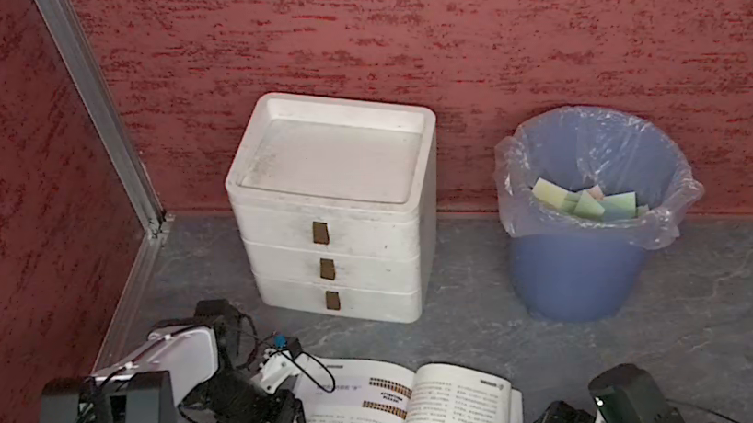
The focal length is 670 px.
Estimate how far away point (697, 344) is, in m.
1.065
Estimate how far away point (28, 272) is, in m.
0.906
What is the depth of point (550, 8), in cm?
95.5
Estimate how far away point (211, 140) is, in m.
1.139
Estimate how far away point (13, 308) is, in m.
0.870
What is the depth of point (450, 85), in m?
1.048
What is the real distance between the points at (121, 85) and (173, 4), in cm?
18.2
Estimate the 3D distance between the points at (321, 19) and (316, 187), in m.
0.245
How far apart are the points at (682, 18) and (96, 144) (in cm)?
93.8
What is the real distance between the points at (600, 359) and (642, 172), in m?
0.294
